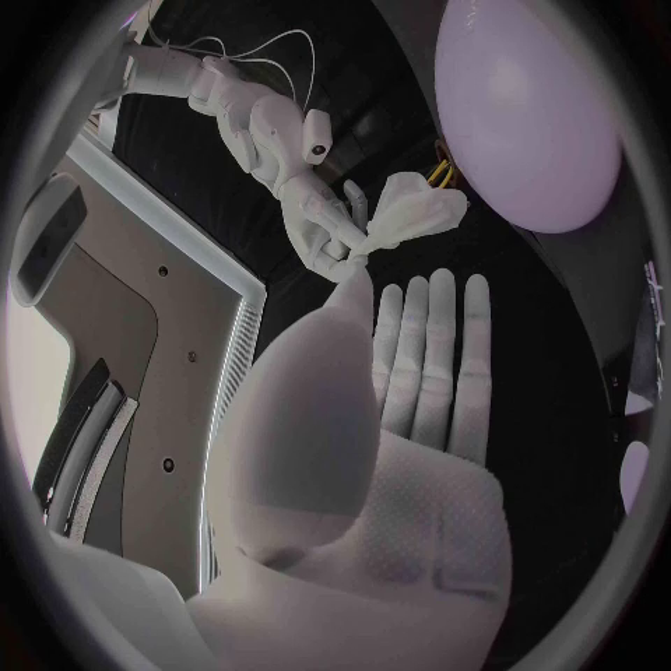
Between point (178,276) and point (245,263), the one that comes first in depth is point (178,276).
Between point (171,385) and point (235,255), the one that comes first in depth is point (171,385).
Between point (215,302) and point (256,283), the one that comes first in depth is point (215,302).
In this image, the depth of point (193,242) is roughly 117 cm.
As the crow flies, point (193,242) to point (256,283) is 61 cm.
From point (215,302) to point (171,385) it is 59 cm.
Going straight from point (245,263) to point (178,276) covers 59 cm.
